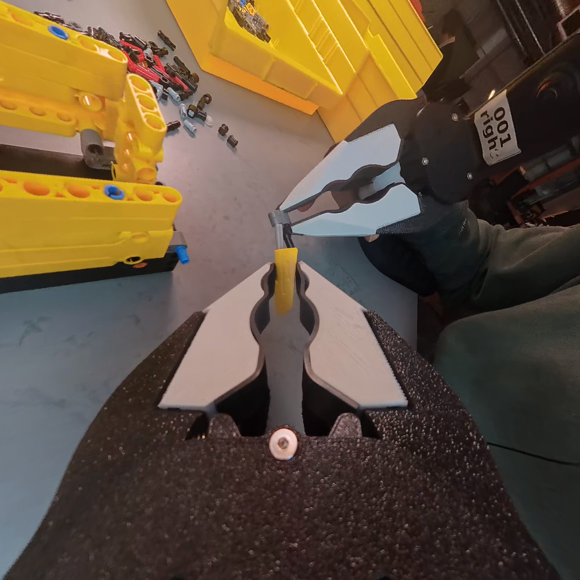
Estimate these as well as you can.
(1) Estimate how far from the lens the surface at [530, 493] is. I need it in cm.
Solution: 16.4 cm
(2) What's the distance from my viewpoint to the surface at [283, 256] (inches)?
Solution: 5.6 in
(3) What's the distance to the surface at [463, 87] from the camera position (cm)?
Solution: 307.5 cm
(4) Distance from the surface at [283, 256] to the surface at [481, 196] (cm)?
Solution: 378.5 cm
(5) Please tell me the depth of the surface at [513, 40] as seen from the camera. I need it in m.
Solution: 3.811 m
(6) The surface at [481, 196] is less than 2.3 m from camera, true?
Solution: no
